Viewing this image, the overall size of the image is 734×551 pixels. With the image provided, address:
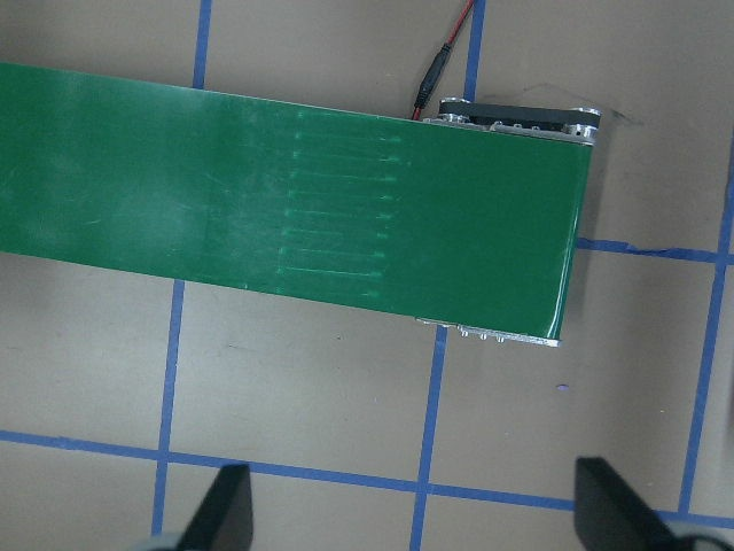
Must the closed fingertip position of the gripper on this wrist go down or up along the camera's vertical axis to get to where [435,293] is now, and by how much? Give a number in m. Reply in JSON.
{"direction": "up", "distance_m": 0.043}

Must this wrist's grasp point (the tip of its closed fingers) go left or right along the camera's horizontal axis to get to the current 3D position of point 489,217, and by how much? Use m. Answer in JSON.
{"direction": "right", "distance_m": 0.078}

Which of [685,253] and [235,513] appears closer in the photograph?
[235,513]

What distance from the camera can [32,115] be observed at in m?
0.417

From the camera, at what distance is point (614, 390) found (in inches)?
18.91

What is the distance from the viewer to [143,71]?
1.572ft

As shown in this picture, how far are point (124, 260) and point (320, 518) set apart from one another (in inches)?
11.53

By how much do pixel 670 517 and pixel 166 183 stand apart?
1.742 feet

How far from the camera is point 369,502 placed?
0.495 meters

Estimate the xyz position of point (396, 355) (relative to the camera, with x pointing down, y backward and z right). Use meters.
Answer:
(0.076, -0.486, 0.020)

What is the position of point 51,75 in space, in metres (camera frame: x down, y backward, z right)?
(-0.155, -0.415, -0.254)

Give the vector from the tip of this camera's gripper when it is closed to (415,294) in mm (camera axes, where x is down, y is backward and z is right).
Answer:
(-43, -254, 22)

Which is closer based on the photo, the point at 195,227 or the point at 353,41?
the point at 195,227

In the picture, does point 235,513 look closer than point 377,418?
Yes

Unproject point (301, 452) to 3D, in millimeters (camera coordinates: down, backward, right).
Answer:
(168, -494, -68)

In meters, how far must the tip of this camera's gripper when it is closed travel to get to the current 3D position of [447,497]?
0.368

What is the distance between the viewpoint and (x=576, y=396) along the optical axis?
482 mm

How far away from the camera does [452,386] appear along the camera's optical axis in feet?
1.592

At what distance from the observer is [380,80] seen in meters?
0.473

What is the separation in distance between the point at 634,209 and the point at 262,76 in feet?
1.160

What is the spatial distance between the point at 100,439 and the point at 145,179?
0.258 m

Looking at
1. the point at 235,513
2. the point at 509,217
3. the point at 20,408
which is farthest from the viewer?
the point at 20,408

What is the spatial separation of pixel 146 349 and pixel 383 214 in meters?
0.262

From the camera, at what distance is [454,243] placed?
16.17 inches

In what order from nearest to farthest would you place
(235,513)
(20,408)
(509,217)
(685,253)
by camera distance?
(235,513) < (509,217) < (685,253) < (20,408)

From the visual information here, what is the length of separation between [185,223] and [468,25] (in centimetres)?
29.7

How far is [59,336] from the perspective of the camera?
496mm
